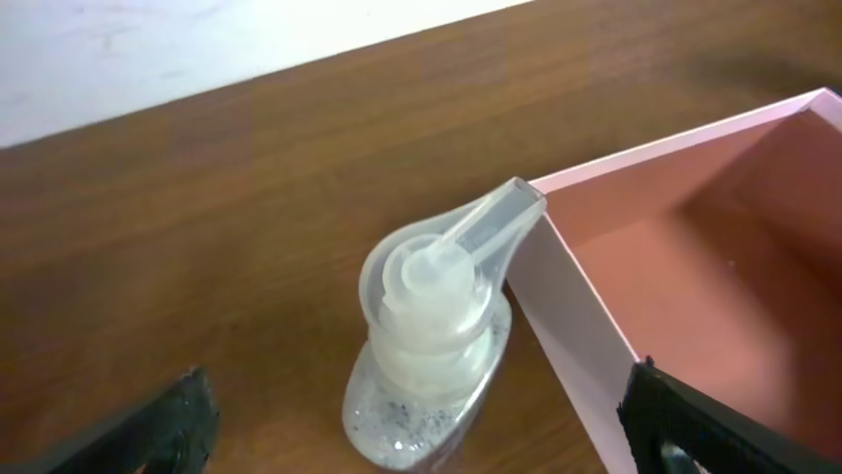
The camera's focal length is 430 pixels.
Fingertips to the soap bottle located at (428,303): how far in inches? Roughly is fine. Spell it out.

one inch

